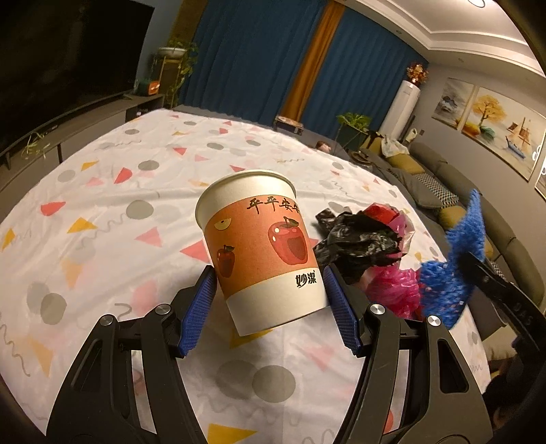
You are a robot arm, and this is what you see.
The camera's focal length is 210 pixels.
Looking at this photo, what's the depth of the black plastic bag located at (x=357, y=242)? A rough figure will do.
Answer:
16 cm.
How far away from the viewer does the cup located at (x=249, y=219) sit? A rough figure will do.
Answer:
10 cm.
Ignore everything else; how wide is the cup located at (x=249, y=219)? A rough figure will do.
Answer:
5 cm.
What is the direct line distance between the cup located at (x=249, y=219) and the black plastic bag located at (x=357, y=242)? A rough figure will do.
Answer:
10 cm.
